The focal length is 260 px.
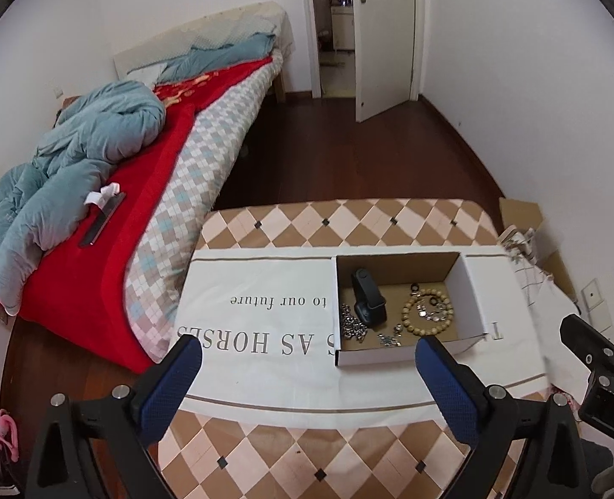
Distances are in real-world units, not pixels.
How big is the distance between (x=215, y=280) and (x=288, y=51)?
2054 millimetres

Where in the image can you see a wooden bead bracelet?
(427,314)

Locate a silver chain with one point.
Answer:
(352, 325)

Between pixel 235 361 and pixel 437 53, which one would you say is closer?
pixel 235 361

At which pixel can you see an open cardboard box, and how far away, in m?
[471, 299], 0.279 m

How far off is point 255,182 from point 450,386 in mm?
1322

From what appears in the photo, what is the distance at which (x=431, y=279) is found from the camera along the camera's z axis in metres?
0.359

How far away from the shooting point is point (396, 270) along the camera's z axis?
1.129 ft

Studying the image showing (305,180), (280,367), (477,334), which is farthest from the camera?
(305,180)

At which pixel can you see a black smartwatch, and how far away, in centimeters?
[369, 297], 30.9 centimeters

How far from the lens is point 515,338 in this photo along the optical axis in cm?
28.8

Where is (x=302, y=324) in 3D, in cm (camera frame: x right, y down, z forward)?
(-0.6, 10.2, 34.5)

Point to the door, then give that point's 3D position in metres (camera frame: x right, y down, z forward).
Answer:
[384,44], at (0.525, -1.410, 1.317)

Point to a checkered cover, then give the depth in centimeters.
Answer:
(305,461), 23.1 centimeters

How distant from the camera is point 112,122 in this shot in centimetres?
53.8

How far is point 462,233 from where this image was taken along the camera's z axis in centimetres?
41.9

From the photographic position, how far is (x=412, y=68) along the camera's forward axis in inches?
66.81

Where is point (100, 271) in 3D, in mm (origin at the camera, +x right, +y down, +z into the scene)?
(-378, 35, 368)

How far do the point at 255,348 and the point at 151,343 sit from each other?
229 millimetres

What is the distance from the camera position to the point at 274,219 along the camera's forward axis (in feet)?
1.550

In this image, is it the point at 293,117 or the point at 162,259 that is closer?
the point at 162,259

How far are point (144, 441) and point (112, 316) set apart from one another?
43.1 cm

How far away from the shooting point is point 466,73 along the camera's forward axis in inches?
43.18
